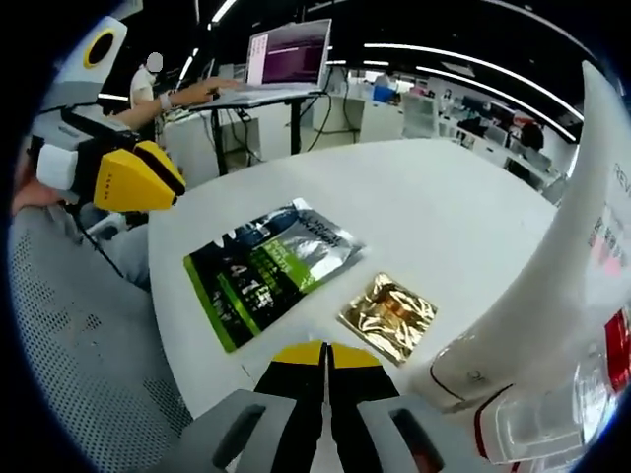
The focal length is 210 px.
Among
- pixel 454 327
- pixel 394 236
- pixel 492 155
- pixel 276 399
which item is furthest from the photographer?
pixel 492 155

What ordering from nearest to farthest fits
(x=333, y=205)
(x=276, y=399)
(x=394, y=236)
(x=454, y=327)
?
1. (x=276, y=399)
2. (x=454, y=327)
3. (x=394, y=236)
4. (x=333, y=205)

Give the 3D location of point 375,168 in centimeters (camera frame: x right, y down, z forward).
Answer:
(8.9, -14.8, 37.0)

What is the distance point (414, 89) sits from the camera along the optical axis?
129.96 inches

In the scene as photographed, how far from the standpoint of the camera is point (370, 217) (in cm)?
25.2

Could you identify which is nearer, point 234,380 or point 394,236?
point 234,380

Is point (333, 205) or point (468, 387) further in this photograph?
point (333, 205)

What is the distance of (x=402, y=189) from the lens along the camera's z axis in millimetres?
318

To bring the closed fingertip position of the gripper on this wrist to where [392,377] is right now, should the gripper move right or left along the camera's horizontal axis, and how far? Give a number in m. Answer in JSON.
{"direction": "right", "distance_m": 0.034}

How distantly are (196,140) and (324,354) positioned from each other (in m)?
1.681

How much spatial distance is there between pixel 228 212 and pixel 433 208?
29.2cm

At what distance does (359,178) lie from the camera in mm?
332

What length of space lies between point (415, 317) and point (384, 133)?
272.3cm

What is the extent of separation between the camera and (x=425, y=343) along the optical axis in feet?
0.455

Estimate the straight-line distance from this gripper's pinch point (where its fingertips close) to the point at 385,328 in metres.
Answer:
0.039

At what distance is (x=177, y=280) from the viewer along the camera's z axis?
0.164 m

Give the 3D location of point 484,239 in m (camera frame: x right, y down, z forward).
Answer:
(0.226, -0.010, 0.241)

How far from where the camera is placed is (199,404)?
9.2 cm

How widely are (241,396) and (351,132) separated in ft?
12.274

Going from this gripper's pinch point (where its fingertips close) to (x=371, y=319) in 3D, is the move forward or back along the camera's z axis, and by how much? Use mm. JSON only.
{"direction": "forward", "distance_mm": 26}

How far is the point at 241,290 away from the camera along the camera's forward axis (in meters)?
0.164

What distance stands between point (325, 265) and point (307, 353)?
0.108 metres

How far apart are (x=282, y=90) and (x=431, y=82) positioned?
4772 mm

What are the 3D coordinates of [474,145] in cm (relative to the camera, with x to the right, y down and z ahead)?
(154.9, -107.6, 161.4)

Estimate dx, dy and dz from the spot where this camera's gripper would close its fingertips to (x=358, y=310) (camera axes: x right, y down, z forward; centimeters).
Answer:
(1.2, -0.5, 3.1)

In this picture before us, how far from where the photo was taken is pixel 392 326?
5.87 inches

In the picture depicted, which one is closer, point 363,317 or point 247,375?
point 247,375
